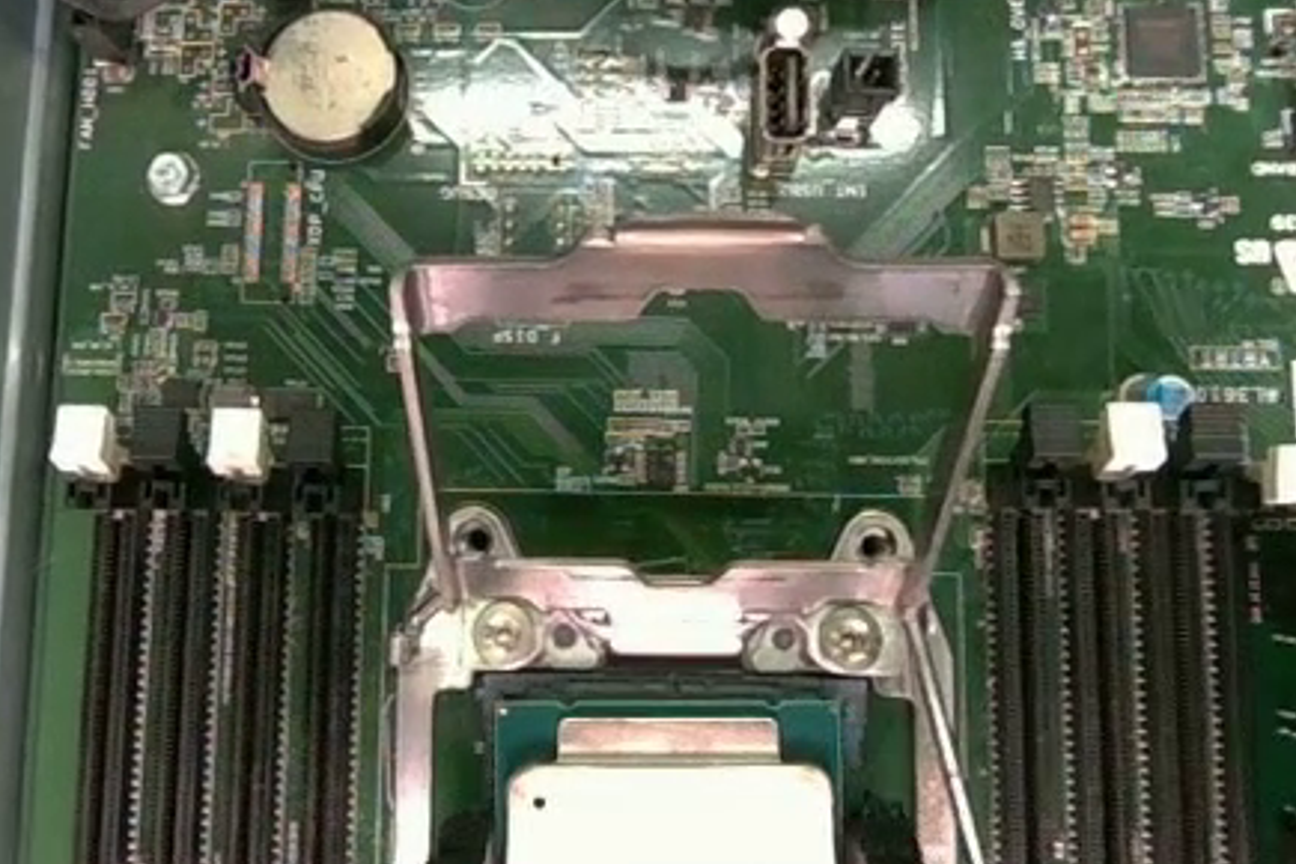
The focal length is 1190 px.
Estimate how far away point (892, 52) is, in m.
0.166
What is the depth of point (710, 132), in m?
0.174
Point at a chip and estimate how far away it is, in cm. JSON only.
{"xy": [1160, 31], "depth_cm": 17.3}
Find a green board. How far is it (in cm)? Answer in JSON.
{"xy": [1080, 129], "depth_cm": 17.2}
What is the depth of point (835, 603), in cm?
15.7
